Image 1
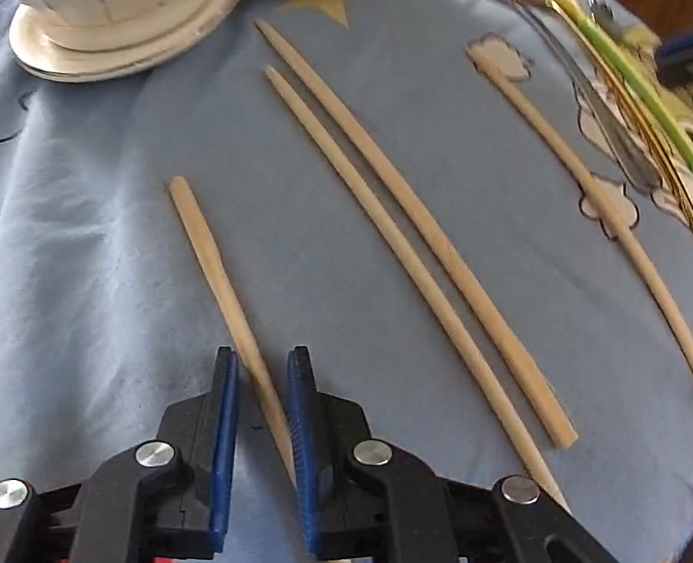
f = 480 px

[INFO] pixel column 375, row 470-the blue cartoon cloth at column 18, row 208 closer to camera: pixel column 375, row 470
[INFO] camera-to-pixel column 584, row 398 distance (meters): 0.133
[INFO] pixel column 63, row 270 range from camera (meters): 0.123
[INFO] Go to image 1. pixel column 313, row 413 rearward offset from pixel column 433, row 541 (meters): 0.033
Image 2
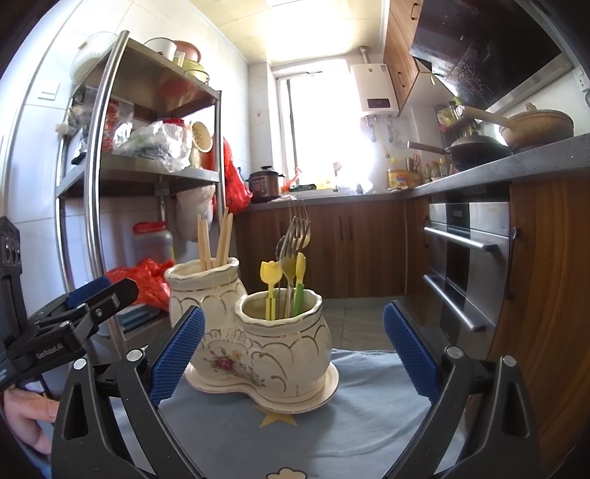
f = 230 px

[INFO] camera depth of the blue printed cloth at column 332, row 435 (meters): 0.152
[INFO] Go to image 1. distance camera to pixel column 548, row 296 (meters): 0.146
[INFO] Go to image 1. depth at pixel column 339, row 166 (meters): 0.152
